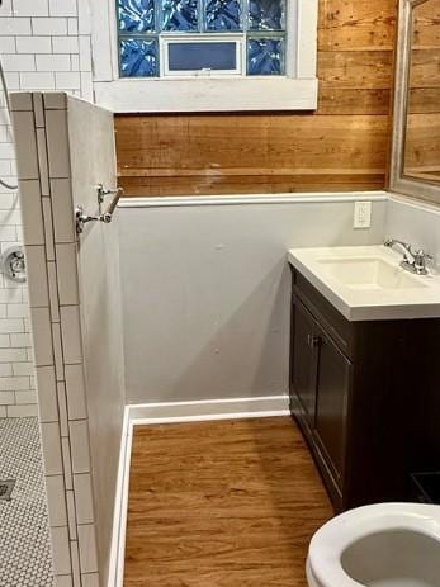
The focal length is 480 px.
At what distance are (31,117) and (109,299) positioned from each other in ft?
3.17

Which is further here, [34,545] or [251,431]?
[251,431]

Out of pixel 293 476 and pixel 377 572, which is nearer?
pixel 377 572

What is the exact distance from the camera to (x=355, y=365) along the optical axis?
5.61 feet

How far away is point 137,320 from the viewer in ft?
7.85

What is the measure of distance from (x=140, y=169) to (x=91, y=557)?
1545 millimetres

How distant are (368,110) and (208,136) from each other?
782 millimetres

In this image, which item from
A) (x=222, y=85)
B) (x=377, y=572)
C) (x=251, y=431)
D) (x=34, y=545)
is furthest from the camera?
(x=251, y=431)

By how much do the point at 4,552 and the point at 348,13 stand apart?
258 centimetres

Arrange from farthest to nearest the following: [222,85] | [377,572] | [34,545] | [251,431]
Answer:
[251,431] → [222,85] → [34,545] → [377,572]

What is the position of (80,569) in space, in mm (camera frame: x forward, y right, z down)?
(1331, -372, 718)

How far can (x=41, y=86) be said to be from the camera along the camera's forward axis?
198 centimetres

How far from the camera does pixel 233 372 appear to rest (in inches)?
100

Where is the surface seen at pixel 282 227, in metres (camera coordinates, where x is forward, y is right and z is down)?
(2.36, 0.30, -0.33)

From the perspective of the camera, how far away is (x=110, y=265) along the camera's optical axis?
189 cm

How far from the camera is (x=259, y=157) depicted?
2.25 m

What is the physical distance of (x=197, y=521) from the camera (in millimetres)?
1965

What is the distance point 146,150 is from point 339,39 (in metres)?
1.03

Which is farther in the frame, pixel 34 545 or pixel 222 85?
pixel 222 85

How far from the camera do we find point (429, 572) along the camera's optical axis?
1449 millimetres

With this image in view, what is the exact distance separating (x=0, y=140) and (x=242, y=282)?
1.33 metres

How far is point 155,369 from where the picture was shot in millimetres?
2479

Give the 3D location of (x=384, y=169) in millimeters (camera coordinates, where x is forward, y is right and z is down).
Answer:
(2368, 809, -621)
